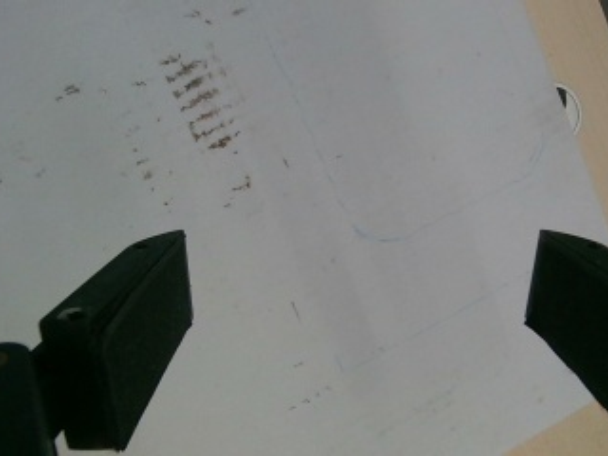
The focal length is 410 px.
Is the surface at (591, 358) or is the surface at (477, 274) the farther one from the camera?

the surface at (477, 274)

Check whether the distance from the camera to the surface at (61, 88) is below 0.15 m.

no

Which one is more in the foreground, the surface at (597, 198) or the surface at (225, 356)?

the surface at (225, 356)

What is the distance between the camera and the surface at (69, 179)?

around 0.281 m

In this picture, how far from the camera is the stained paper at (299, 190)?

around 0.300 m

